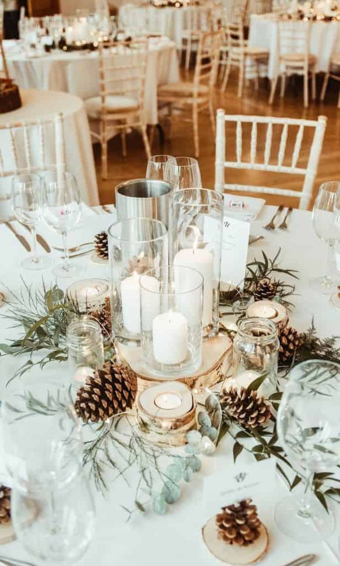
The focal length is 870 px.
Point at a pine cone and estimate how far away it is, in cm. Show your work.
Location: (106, 393)
Endpoints: (78, 415), (133, 371)
Size in pixels = √((133 - 78)² + (415 - 371)²) = 70 px
True size ≈ 10.8 cm
Distance from the camera = focal length × true size / size in pixels = 870 × 10.8 / 70 = 134.2 cm
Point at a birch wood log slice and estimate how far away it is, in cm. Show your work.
Location: (192, 381)
Endpoints: (122, 362), (230, 362)
Size in pixels = 230 - 122 = 108 px
True size ≈ 17.6 cm
Distance from the camera = focal length × true size / size in pixels = 870 × 17.6 / 108 = 141.8 cm
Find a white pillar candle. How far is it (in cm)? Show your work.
Location: (205, 270)
Endpoints: (192, 248), (210, 321)
Size in pixels = √((210 - 192)² + (321 - 248)²) = 75 px
True size ≈ 12.9 cm
Distance from the camera = focal length × true size / size in pixels = 870 × 12.9 / 75 = 149.6 cm
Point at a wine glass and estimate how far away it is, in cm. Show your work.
Location: (62, 212)
Endpoints: (59, 171), (67, 277)
Size in pixels = √((67 - 59)² + (277 - 171)²) = 106 px
True size ≈ 21.9 cm
Distance from the camera = focal length × true size / size in pixels = 870 × 21.9 / 106 = 179.7 cm
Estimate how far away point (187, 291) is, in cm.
136.0
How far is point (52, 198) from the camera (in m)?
1.801
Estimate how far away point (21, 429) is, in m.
1.178
